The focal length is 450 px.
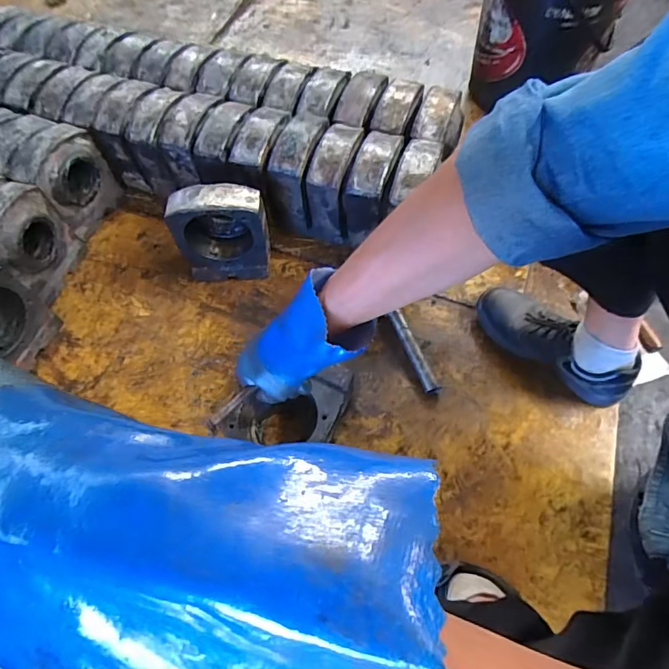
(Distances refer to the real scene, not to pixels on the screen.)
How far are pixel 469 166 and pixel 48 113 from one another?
97.1cm

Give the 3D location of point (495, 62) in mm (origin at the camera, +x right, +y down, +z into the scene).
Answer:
(369, -622, 1019)

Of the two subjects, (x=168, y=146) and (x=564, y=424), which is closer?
(x=564, y=424)

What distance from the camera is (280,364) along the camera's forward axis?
473 millimetres

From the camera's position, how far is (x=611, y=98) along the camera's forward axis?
0.780 ft

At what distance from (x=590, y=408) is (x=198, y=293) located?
0.741 metres

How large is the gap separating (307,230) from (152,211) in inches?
14.51

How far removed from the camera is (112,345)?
0.835m

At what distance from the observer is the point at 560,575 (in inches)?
24.68

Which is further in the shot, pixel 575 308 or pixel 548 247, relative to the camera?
pixel 575 308

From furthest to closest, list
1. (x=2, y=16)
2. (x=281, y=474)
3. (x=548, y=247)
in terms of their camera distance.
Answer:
(x=2, y=16)
(x=548, y=247)
(x=281, y=474)

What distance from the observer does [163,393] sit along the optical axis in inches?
30.92

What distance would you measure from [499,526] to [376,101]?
0.780m

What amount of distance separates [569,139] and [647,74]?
4.3cm

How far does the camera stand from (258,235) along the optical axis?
81.2 centimetres

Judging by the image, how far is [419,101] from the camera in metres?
0.868

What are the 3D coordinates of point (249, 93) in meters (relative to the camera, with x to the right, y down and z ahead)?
(-0.174, -0.490, 0.909)

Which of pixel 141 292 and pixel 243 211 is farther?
pixel 141 292

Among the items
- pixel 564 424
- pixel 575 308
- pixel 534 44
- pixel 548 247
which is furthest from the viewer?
pixel 534 44

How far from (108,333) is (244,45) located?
3.230 feet

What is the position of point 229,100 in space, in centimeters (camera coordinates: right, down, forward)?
(-21.4, -47.8, 91.0)

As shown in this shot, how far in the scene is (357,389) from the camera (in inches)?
30.57

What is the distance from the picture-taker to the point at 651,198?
0.257m
